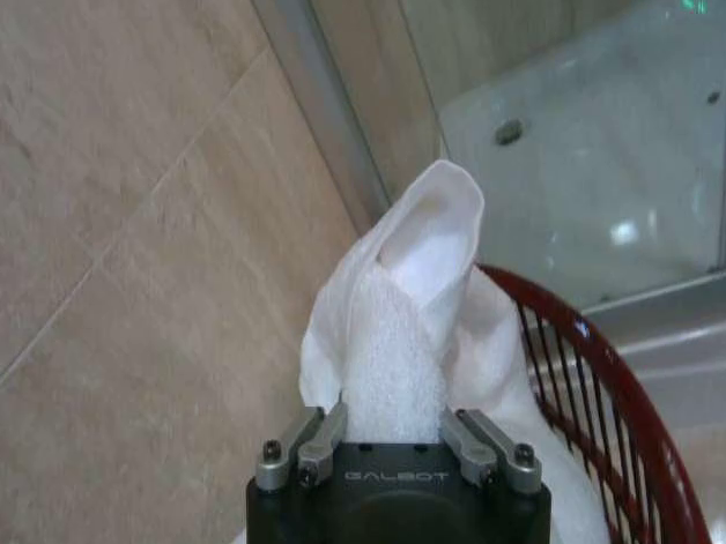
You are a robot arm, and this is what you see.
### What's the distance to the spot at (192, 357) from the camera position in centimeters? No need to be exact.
Close to 22 cm.

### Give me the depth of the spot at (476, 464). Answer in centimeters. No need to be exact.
I'd estimate 12 cm.

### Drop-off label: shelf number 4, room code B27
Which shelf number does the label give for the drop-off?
The label gives shelf number 4.

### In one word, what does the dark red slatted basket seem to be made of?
Wood

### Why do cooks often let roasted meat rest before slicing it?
To keep the juices in

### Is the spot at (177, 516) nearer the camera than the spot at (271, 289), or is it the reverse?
Should be the spot at (177, 516).

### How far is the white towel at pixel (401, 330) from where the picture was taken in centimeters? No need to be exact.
The depth is 18 cm.

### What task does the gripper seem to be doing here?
Handling a white towel

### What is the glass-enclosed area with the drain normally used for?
Taking a shower

